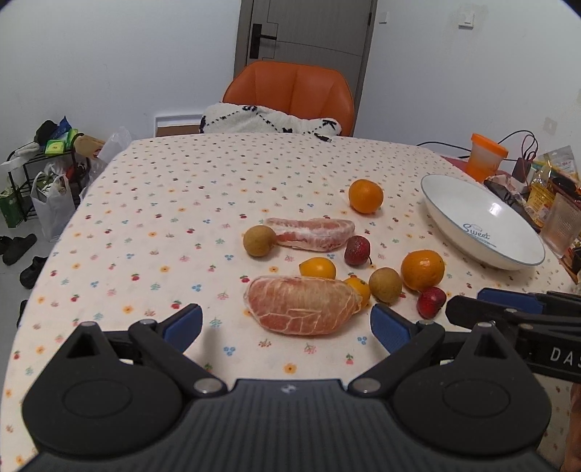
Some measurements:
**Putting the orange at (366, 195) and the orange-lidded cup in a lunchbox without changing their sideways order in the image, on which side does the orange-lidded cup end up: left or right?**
Right

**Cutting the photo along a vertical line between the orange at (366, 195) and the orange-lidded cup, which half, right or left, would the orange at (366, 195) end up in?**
Left

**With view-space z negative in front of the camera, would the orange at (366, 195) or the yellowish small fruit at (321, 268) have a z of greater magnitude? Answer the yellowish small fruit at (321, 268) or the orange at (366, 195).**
The orange

